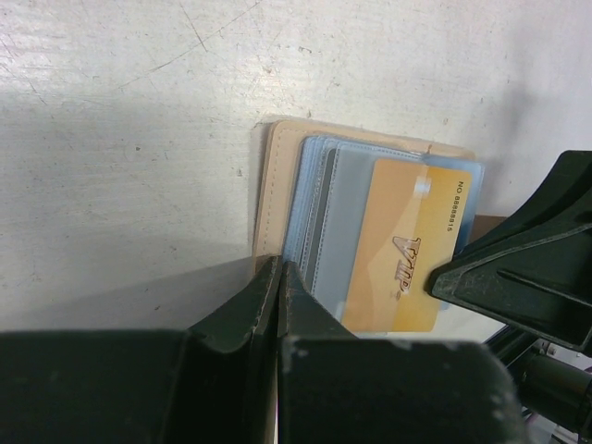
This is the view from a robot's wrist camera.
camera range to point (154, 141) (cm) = 11
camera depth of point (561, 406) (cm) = 36
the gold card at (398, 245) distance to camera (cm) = 17
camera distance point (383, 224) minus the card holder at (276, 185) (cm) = 2
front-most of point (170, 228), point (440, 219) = point (170, 228)
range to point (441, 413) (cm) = 3
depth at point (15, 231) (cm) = 10
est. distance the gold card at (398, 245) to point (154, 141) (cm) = 11
